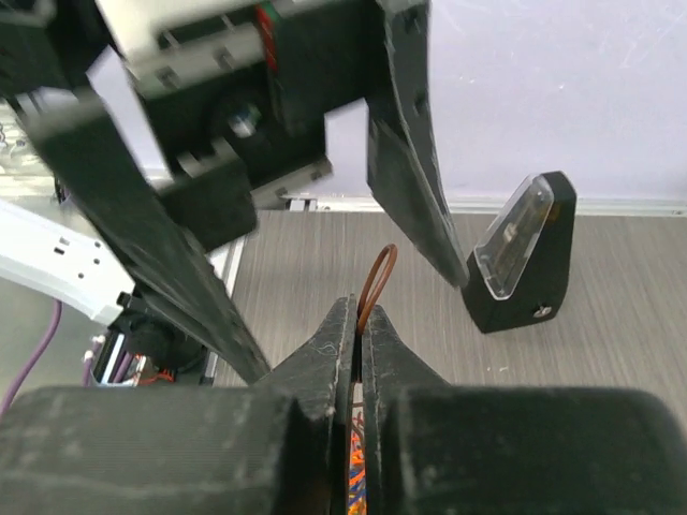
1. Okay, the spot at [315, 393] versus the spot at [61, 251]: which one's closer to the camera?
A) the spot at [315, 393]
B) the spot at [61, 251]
A
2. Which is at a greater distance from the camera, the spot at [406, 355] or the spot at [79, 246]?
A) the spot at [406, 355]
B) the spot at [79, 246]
B
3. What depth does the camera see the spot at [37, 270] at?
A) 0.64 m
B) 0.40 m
B
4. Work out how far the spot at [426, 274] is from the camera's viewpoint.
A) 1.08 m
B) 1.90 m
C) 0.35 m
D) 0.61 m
D
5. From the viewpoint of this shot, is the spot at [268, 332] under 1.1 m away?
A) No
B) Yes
B
